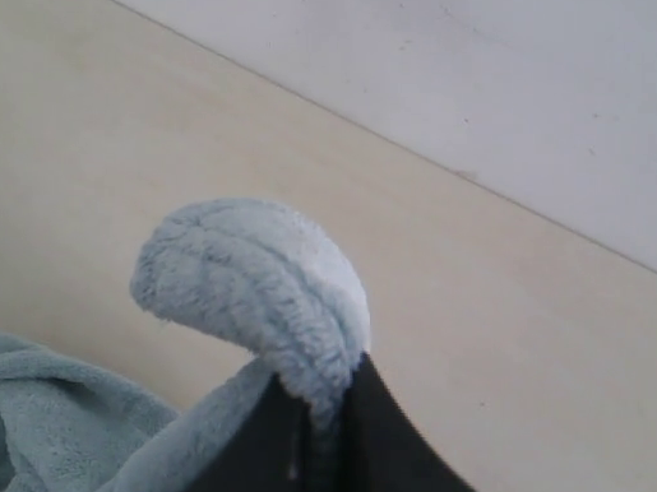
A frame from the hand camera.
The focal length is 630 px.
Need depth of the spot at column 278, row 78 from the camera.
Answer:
The camera is 0.613m from the spot at column 278, row 78.
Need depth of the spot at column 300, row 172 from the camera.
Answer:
The camera is 0.562m from the spot at column 300, row 172.
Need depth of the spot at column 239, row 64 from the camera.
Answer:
The camera is 0.639m from the spot at column 239, row 64.
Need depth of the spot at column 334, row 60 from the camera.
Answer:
The camera is 0.542m from the spot at column 334, row 60.
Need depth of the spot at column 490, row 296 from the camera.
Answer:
The camera is 0.489m from the spot at column 490, row 296.
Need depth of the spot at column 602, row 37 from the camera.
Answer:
The camera is 0.375m from the spot at column 602, row 37.
